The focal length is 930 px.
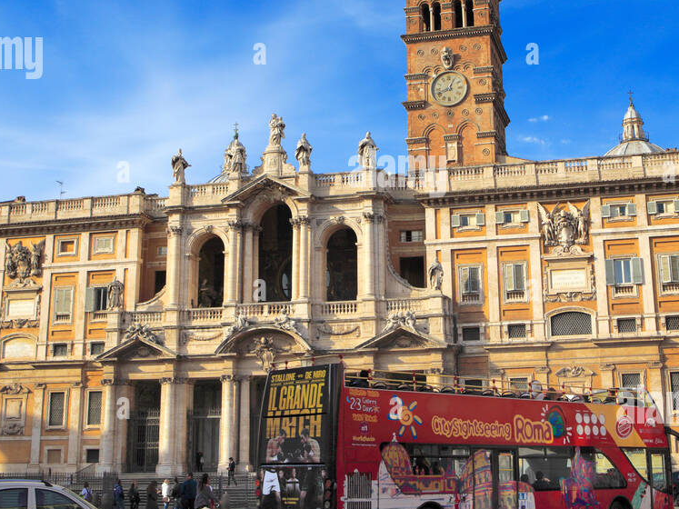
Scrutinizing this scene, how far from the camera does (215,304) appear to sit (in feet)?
179

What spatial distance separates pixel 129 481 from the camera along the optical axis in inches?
1849

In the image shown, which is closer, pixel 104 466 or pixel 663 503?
pixel 663 503

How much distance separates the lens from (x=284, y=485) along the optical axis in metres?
20.5

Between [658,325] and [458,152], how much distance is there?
17.4 m

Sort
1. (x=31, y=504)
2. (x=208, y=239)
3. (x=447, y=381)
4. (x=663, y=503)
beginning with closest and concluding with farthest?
1. (x=31, y=504)
2. (x=663, y=503)
3. (x=447, y=381)
4. (x=208, y=239)

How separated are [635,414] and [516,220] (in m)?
24.0

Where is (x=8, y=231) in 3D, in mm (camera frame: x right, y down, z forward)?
(-19299, -1394, 55678)

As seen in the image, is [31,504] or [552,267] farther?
[552,267]

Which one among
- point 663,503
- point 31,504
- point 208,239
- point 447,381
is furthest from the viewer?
point 208,239

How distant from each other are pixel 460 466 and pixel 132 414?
32.0 meters

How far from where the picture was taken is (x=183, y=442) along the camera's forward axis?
48249 millimetres

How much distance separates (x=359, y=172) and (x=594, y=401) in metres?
27.5

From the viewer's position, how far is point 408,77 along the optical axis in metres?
58.9

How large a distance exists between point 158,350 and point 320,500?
31236 millimetres

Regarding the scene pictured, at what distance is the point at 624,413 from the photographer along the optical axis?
25391 mm

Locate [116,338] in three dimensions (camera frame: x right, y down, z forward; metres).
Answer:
(-11.70, 4.40, 50.09)

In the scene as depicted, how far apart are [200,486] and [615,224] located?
27.5m

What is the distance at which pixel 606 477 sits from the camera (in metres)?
24.2

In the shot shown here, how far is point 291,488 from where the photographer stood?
20286 millimetres

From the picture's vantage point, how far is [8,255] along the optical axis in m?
55.5

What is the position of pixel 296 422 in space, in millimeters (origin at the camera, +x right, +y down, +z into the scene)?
(-918, 3656, 20582)

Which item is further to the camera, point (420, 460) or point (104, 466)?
point (104, 466)
